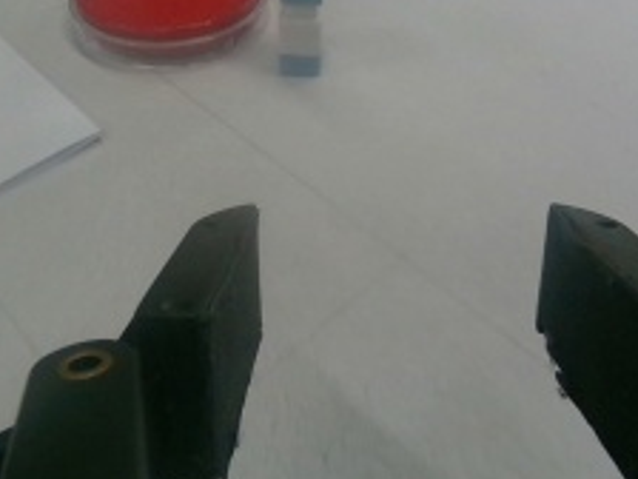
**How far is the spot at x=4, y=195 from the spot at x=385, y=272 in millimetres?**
121 mm

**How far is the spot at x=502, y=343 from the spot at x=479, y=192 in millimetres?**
56 mm

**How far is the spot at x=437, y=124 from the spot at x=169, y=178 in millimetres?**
96 mm

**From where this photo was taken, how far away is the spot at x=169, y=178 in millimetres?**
203 mm

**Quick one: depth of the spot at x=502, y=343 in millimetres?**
165 mm

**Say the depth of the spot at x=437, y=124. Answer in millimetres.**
222 mm

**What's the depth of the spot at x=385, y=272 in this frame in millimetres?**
180 mm

